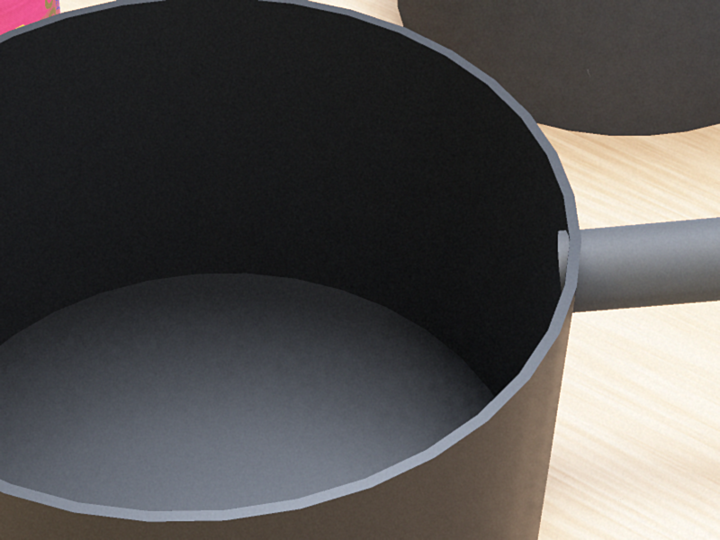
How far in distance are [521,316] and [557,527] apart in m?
0.065

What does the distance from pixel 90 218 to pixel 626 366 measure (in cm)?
17.8

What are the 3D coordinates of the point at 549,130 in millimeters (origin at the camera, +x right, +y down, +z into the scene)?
(68, -50, 748)

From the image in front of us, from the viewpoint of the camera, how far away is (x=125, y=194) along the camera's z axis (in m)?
0.658

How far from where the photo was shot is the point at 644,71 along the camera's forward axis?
72.5 centimetres

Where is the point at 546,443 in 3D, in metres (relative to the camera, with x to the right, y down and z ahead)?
(0.050, 0.046, 0.555)

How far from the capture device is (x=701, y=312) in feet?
2.242

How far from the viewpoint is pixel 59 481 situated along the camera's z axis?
2.049 ft

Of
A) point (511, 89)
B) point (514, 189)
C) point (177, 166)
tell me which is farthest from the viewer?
point (511, 89)

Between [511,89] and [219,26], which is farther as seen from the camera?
[511,89]

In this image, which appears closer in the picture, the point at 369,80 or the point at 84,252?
the point at 369,80

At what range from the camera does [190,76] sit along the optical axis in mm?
633

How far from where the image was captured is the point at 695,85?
2.404ft

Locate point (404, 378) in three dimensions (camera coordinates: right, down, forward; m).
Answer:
(0.014, 0.034, 0.656)

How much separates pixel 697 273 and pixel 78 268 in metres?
0.224

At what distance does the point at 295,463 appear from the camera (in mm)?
630

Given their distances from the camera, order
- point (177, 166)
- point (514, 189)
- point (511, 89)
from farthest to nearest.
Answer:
1. point (511, 89)
2. point (177, 166)
3. point (514, 189)

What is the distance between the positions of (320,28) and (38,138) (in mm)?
92

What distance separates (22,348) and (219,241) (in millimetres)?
72

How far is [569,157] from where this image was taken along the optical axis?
2.421ft

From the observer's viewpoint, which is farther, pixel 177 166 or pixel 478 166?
pixel 177 166

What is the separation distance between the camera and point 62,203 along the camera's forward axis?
0.649 meters

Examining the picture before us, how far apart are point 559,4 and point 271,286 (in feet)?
0.457
